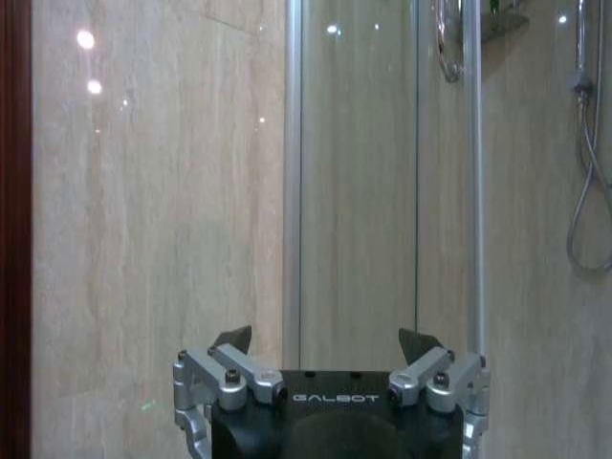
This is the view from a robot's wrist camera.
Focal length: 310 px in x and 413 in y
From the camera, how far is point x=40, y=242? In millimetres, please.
around 560mm
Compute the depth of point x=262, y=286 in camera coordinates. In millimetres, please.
around 790mm
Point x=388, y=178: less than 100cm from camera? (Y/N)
Y
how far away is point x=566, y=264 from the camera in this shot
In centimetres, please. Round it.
around 101cm
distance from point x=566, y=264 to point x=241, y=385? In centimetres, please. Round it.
around 123cm
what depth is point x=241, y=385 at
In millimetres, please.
around 130mm
